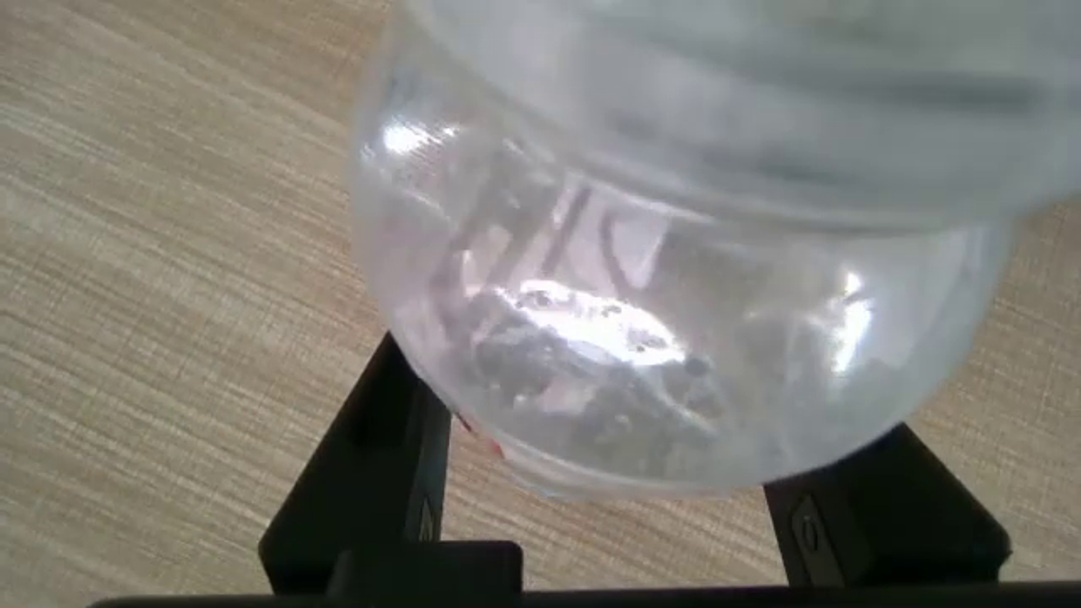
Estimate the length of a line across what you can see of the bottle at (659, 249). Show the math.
Actual size: about 25.9 cm
Edges: (357, 249), (1009, 249)
Size in pixels = 1009 - 357 = 652 px
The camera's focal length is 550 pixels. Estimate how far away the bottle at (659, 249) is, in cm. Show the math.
Depth = focal length * actual size / size in pixels = 550 * 25.9 / 652 = 21.8 cm
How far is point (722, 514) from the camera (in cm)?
19.6
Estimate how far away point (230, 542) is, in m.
0.19
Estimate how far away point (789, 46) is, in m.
0.24
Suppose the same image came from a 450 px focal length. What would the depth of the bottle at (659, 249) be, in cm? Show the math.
Depth = focal length * actual size / size in pixels = 450 * 25.9 / 652 = 17.9 cm
